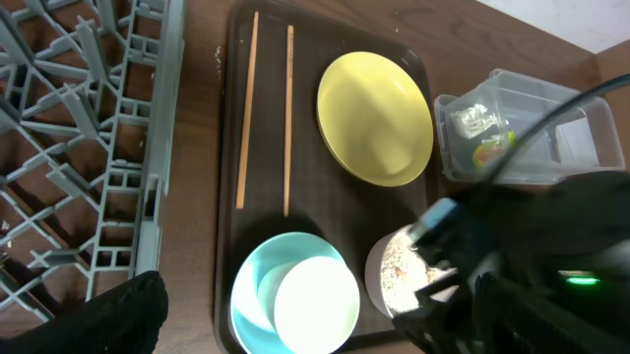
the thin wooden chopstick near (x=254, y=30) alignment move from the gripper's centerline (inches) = left by 3.0, up by 2.5
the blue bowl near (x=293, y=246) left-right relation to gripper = left
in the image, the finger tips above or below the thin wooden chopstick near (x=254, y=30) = below
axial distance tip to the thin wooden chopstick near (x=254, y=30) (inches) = 13.6
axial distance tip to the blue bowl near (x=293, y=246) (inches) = 6.7
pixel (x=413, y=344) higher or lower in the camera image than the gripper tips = lower
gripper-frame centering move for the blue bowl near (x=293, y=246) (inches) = left by 0.9, down by 4.6
